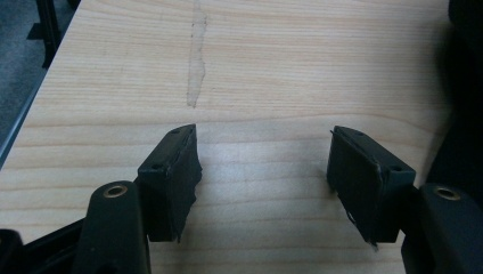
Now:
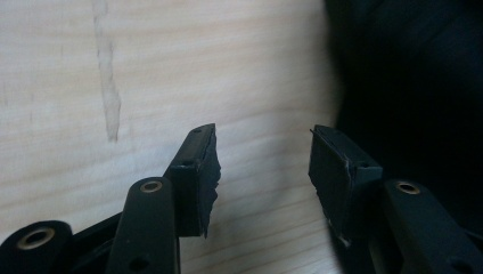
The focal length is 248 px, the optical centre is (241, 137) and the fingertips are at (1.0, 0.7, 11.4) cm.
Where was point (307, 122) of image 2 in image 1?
[402, 133]
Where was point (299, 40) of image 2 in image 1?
[406, 46]
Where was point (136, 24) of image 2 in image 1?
[233, 4]
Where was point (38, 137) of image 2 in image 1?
[123, 90]
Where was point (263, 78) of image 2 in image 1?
[358, 77]
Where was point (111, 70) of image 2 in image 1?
[201, 41]
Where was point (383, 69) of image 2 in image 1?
out of view
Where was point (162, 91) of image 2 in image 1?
[247, 70]
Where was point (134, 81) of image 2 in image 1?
[222, 56]
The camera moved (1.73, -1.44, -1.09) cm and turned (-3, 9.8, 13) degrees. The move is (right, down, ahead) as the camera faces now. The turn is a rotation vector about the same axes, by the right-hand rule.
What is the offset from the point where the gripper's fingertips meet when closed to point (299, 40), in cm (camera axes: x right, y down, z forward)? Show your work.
Same point in image 1: (406, 46)
Lens distortion: small
Corrected for the turn = (406, 46) rotated by (3, -9.8, -13) degrees = (330, 11)
Shift in x = 330 − 299 = 31 px
Pixels from centre = 330 − 241 = 89 px
Depth = (focal length × move right − pixels from centre × move ahead) / shift = (248 × 1.73 − 89 × (-1.09)) / 31 = (429.04 − (-97.01)) / 31 = 526.05 / 31 = 17.0 cm
Right of the camera = (x − centre x) × depth / focal length = (299 − 241) × 17.0 / 248 = 4.0 cm
Down from the camera = (y − centre y) × depth / focal length = (40 − 137) × 17.0 / 248 = -6.6 cm
From the fingertips = (right, down, depth) − fingertips = (4.0, -6.6, 17.0) − (1.0, 0.7, 11.4) = (3.0, -7.3, 5.6) cm
If I closed now, would that point be between the fingertips? no
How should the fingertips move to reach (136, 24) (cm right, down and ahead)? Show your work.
Same point in image 1: (233, 4)
Lens distortion: small
Corrected for the turn = (233, 4) rotated by (3, -9.8, -13) degrees = (156, -7)
Shift in y = -7 − 24 = -31 px
Pixels from centre = -7 − 137 = -144 px
Depth = (focal length × move down − pixels from centre × move ahead) / shift = (248 × (-1.44) − (-144) × (-1.09)) / (-31) = (-357.12 − 156.96) / (-31) = -514.08 / (-31) = 16.6 cm
Right of the camera = (x − centre x) × depth / focal length = (136 − 241) × 16.6 / 248 = -7.0 cm
Down from the camera = (y − centre y) × depth / focal length = (24 − 137) × 16.6 / 248 = -7.6 cm
From the fingertips = (right, down, depth) − fingertips = (-7.0, -7.6, 16.6) − (1.0, 0.7, 11.4) = (-8.0, -8.3, 5.2) cm
If I closed now, would that point be between the fingertips? no
